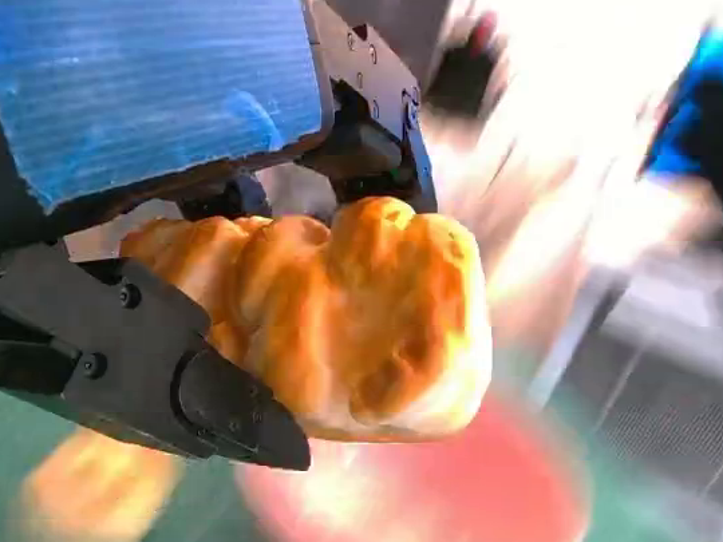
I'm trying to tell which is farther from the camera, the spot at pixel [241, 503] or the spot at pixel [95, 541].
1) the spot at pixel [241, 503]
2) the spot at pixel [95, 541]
1) the spot at pixel [241, 503]
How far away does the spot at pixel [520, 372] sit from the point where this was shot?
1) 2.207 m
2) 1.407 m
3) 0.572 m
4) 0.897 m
3) 0.572 m
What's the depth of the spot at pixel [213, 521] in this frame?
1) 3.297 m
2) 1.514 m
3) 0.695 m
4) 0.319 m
4) 0.319 m
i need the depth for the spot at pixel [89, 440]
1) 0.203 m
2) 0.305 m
2) 0.305 m
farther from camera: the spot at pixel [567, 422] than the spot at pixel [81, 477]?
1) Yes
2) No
1) Yes
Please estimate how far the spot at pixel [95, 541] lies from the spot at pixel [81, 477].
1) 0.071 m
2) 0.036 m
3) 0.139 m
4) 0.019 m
2) 0.036 m
